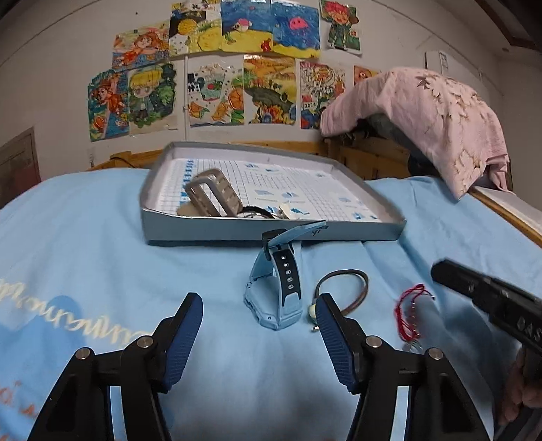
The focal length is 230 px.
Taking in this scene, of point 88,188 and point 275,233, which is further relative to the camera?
point 88,188

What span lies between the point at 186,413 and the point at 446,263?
20.1 cm

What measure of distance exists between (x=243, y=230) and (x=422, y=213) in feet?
1.023

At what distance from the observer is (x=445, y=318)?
0.155m

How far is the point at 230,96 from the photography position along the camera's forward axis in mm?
938

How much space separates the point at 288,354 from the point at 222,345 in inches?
1.94

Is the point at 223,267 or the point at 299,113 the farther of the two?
the point at 299,113

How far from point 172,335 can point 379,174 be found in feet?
2.831

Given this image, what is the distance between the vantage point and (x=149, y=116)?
0.887 meters

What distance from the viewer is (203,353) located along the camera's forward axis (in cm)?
13.3

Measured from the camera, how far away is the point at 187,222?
19.7cm

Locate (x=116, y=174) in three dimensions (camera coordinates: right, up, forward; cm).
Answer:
(-22.3, 7.2, 27.2)

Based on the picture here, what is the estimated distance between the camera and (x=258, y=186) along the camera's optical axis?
13.39 inches

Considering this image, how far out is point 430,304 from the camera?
0.173 metres

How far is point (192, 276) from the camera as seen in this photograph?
0.633 ft

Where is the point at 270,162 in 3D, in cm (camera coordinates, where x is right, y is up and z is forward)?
(-0.1, 11.5, 44.5)

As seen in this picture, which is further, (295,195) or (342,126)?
(342,126)
